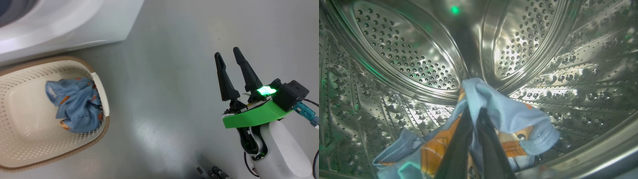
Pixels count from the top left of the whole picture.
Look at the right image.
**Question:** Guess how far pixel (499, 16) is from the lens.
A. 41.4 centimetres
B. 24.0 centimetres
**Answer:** B.

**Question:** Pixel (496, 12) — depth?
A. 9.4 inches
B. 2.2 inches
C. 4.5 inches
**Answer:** A.

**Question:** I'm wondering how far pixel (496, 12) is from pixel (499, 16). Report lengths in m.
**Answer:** 0.009 metres

